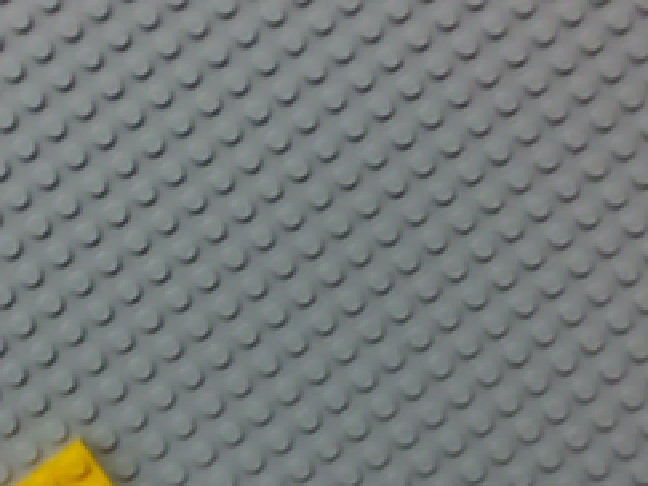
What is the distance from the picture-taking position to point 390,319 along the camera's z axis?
281 millimetres

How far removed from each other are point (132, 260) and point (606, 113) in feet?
0.376

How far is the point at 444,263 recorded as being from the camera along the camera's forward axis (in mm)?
282

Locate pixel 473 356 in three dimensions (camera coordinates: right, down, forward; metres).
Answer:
(0.034, 0.026, 0.283)

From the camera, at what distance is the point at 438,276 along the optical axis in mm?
283

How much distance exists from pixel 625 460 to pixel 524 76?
92mm

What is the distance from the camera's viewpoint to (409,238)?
28.2 centimetres

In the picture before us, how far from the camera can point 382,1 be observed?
28.1cm

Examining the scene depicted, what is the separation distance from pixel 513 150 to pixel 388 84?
33mm

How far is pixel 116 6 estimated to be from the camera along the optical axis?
0.890ft

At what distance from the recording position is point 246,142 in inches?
10.87

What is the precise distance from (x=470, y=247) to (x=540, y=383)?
0.115ft

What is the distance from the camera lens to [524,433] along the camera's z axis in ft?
0.932

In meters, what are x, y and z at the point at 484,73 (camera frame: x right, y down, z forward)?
(0.036, -0.039, 0.283)

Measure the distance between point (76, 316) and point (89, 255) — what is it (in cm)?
1.4

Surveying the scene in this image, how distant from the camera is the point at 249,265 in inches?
10.85

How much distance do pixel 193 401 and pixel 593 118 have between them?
0.113m

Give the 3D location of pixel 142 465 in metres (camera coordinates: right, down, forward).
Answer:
(-0.041, 0.051, 0.270)
